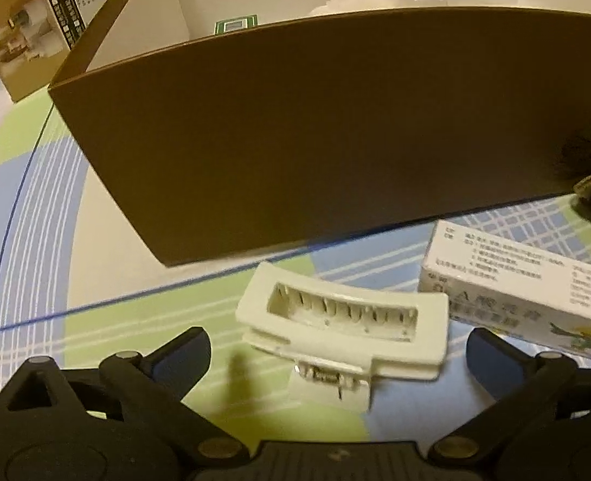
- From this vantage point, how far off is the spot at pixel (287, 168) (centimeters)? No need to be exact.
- 16 cm.
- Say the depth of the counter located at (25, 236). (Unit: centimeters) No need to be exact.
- 25 cm.
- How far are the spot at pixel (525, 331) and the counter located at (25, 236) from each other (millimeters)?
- 313 mm.
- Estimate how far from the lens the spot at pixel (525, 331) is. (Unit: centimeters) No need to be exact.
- 16 cm.
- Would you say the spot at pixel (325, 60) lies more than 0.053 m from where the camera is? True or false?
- True.
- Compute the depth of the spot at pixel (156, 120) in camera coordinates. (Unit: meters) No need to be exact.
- 0.13 m.
